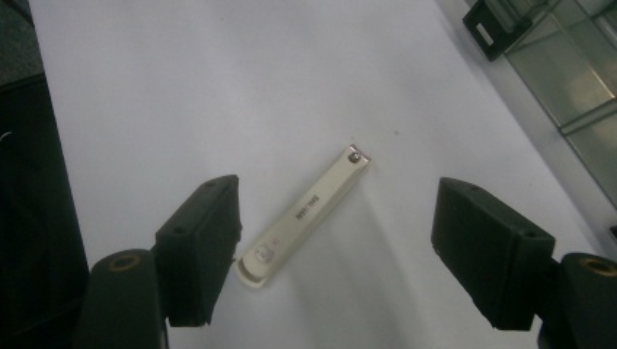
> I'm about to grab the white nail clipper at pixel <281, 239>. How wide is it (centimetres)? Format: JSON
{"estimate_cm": 1.2}
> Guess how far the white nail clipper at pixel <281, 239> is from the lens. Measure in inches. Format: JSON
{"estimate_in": 4.8}
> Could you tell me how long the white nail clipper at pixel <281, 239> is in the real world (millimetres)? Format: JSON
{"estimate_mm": 70}
